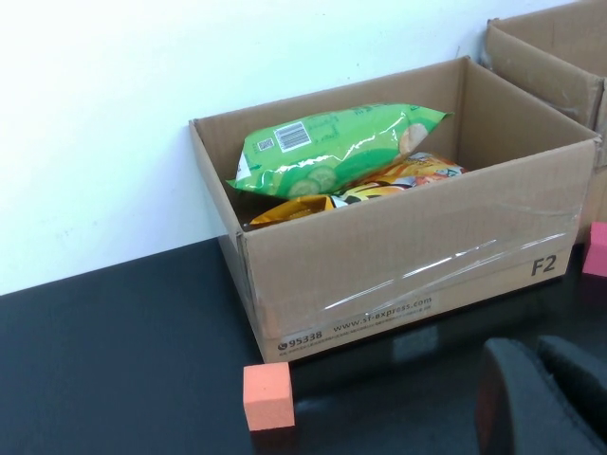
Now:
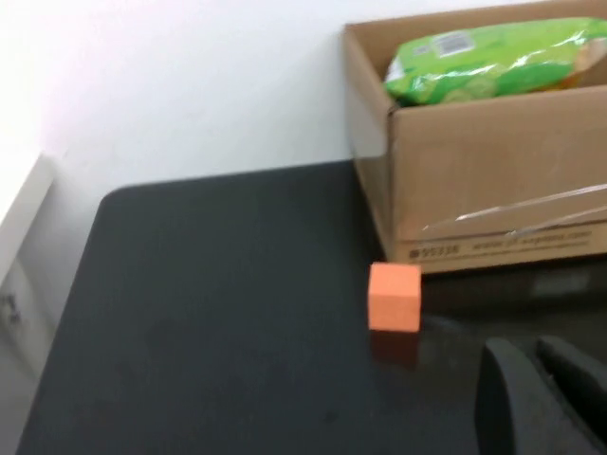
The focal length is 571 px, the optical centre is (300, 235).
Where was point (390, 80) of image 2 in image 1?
[240, 178]
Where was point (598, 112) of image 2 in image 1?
[419, 209]
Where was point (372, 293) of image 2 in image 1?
[246, 400]
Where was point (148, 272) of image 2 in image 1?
[19, 402]
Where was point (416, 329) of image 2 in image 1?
[292, 423]
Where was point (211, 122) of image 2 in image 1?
[68, 223]
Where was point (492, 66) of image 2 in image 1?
[330, 157]
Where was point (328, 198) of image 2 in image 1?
[199, 284]
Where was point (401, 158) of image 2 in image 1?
[254, 273]
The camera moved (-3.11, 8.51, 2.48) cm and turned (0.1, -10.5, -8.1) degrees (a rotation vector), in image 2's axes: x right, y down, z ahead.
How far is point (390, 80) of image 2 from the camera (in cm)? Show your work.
Match in image 1: (240, 178)
Lens distortion: small
Without the rotation = (240, 178) rotated by (-0.1, 10.5, 8.1) degrees = (353, 179)
Disparity in y = 179 - 80 = 99 px
Pixels from centre = 179 - 235 = -56 px
Depth = (focal length * move down - pixels from centre * move ahead) / disparity = (571 * 8.51 - (-56) * 2.48) / 99 = (4859.21 - (-138.88)) / 99 = 4998.09 / 99 = 50.5 cm
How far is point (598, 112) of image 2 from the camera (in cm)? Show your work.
Match in image 1: (419, 209)
Lens distortion: small
Without the rotation = (419, 209) rotated by (-0.1, 10.5, 8.1) degrees = (536, 234)
Disparity in y = 234 - 112 = 122 px
Pixels from centre = 234 - 235 = -1 px
Depth = (focal length * move down - pixels from centre * move ahead) / disparity = (571 * 8.51 - (-1) * 2.48) / 122 = (4859.21 - (-2.48)) / 122 = 4861.69 / 122 = 39.8 cm
